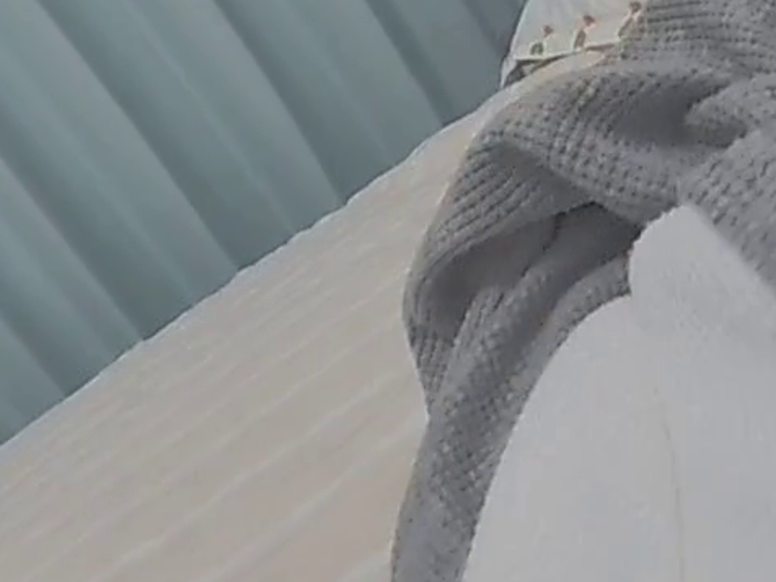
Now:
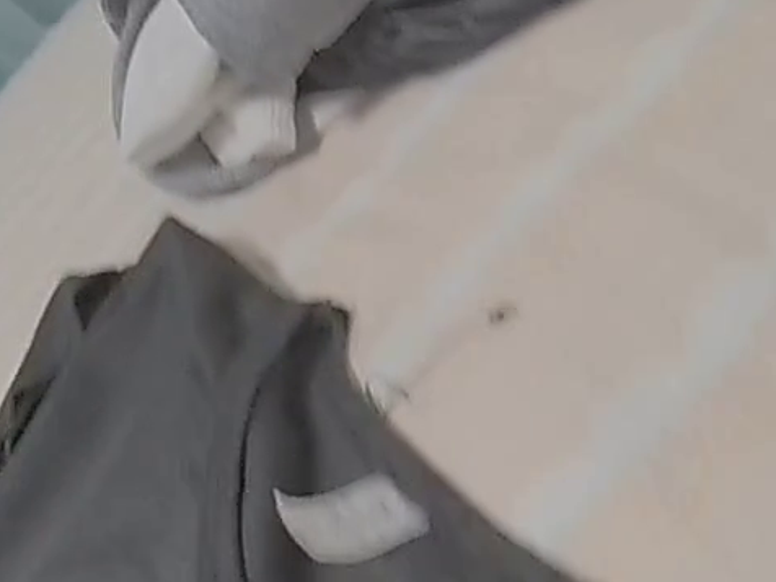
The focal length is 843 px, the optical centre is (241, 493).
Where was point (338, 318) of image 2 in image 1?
out of view
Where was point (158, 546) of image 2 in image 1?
out of view
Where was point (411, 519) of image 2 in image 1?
out of view
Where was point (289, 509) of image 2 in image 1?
out of view
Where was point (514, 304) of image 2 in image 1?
out of view
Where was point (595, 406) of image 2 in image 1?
out of view
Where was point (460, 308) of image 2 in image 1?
out of view
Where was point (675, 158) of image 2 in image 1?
out of view
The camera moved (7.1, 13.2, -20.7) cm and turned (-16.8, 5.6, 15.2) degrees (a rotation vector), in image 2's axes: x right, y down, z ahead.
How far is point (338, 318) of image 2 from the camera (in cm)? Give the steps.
Same point in image 1: out of view, so can't triangulate
Depth by eye ~ 24.1 cm
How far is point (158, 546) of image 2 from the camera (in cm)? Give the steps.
Same point in image 1: out of view, so can't triangulate
Depth by eye ~ 24.6 cm
